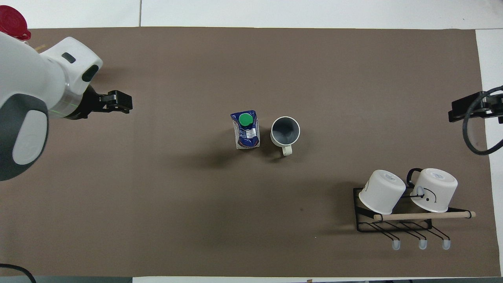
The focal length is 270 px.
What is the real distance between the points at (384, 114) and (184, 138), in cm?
64.6
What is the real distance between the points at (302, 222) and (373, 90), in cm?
48.4
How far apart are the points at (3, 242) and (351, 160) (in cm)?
109.2
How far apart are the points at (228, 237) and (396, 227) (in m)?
0.514
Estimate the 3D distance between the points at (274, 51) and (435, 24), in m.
0.552
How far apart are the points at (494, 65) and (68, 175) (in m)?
1.412
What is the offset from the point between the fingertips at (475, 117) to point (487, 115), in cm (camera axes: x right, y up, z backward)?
-3.8, -0.2, 6.9
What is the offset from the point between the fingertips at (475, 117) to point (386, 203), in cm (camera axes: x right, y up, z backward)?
-6.5, -20.6, -19.9
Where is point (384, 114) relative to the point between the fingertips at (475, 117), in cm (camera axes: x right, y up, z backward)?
1.1, 4.4, -36.3
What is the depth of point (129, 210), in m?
0.821
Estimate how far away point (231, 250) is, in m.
0.817
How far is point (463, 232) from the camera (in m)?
0.822
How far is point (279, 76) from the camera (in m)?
0.880
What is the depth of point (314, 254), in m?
0.816
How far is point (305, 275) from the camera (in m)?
0.812
